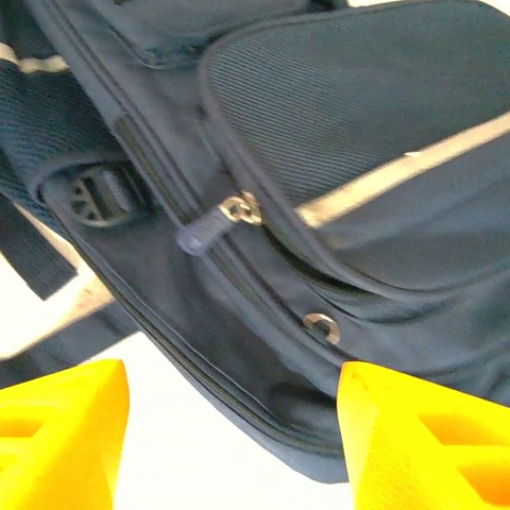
Is the loose dark strap @ [19, 255] sitting left or right of the fingertips?
A. left
B. right

A. left

Estimate how much forward motion is left before the fingertips draw even with the loose dark strap @ [19, 255].
A. 13.2 cm
B. 8.8 cm

A. 13.2 cm

